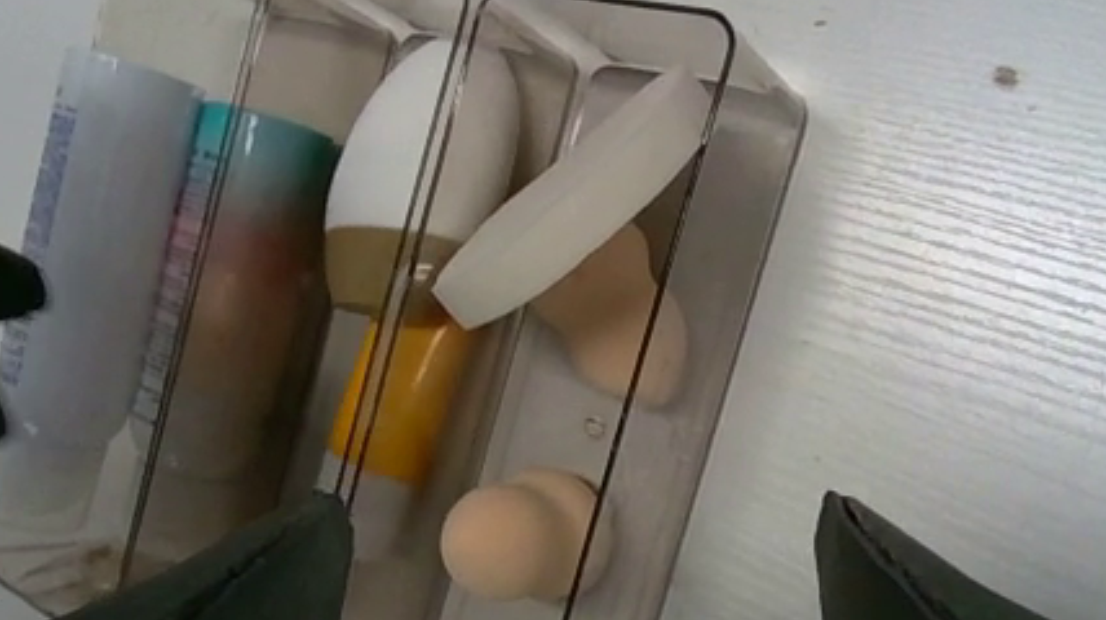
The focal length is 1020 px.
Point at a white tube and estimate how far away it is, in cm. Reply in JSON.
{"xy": [120, 127], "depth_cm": 32.4}
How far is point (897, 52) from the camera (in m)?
0.281
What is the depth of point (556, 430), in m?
0.327
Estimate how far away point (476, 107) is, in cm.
28.6
